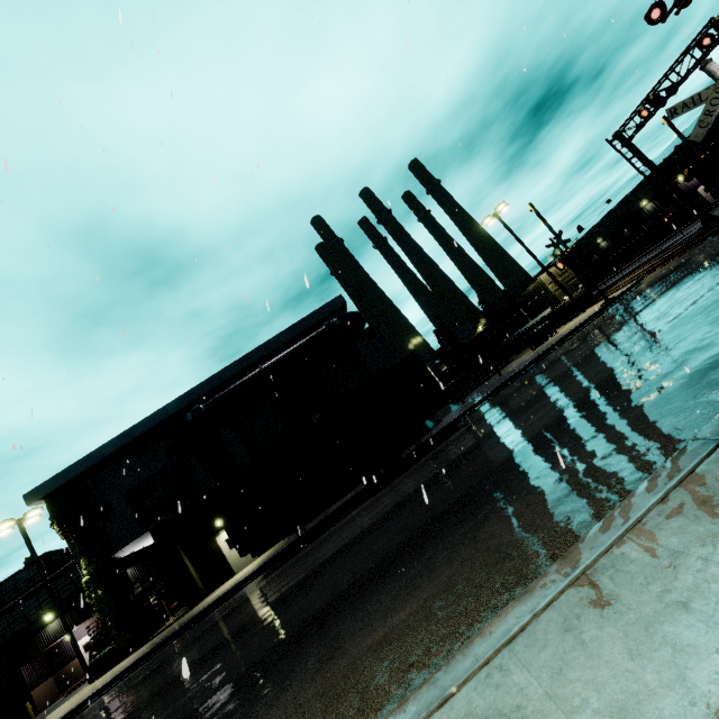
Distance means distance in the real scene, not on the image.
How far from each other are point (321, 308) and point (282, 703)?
68.7 ft

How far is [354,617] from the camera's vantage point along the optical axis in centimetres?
551

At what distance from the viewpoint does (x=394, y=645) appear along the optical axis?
4.10m

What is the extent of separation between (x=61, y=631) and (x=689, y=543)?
40372mm

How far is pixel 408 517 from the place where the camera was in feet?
28.3

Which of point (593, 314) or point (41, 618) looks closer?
point (593, 314)

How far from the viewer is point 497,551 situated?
449 cm

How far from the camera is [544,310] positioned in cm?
3009

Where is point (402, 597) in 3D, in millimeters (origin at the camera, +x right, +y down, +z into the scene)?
(608, 3338, 5051)

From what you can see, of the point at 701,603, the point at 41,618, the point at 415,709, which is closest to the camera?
the point at 701,603

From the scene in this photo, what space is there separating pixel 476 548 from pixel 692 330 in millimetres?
6384

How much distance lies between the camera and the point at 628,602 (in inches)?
89.4

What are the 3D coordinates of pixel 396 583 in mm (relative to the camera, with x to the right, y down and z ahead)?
(570, 3502, 5617)

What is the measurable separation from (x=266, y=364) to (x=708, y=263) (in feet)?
68.3

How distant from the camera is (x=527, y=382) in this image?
15555 millimetres

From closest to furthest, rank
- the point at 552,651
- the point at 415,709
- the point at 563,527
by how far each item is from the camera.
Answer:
the point at 552,651, the point at 415,709, the point at 563,527

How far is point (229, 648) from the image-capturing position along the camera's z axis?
28.1 ft

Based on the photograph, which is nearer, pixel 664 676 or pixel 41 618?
pixel 664 676

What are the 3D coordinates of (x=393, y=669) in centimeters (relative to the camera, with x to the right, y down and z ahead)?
(35, 320, 372)

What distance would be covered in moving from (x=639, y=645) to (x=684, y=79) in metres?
32.0

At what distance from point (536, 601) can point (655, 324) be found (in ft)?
33.0

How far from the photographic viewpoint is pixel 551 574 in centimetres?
294

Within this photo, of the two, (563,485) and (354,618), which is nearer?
(563,485)
